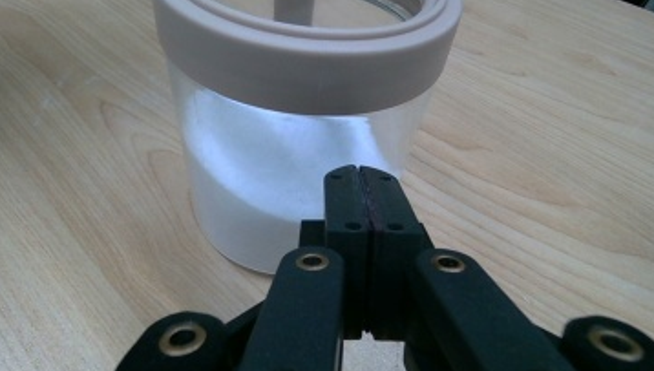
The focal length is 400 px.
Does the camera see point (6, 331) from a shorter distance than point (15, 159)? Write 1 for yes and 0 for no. 1
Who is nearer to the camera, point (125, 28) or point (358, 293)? point (358, 293)
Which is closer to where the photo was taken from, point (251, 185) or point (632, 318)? point (251, 185)
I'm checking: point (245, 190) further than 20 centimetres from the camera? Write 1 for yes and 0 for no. 0
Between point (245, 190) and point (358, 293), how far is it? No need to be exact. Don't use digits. five centimetres
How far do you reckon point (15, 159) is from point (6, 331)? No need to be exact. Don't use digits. eight centimetres
